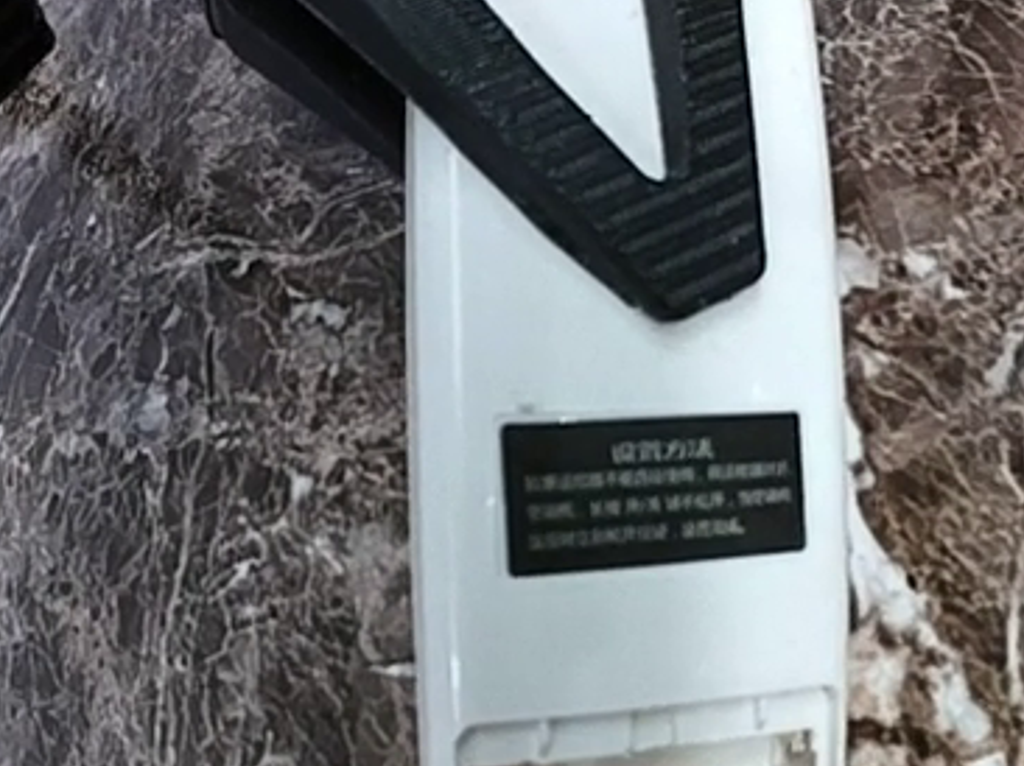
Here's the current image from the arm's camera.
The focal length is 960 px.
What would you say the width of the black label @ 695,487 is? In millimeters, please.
16 millimeters

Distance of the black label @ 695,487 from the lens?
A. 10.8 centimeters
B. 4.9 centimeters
A.

